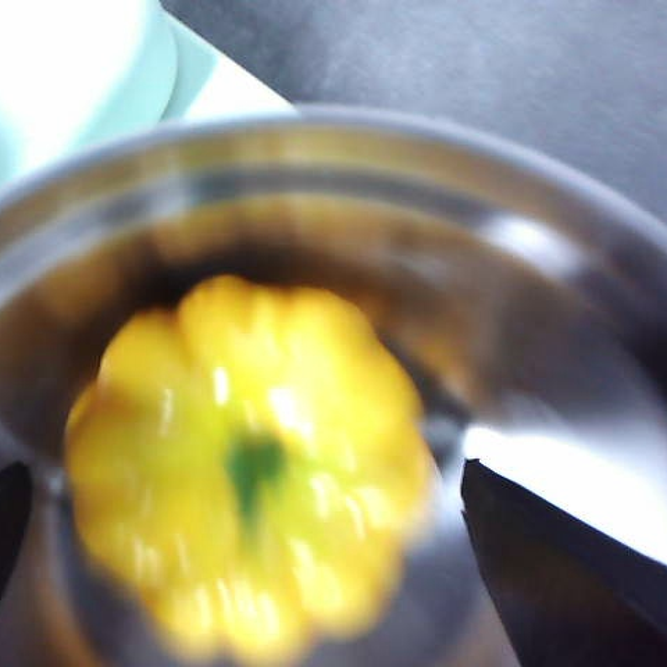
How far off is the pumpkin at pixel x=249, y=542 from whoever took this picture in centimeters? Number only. 11.5
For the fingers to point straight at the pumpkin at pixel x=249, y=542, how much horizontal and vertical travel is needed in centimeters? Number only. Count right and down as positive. [0.0, 0.5]
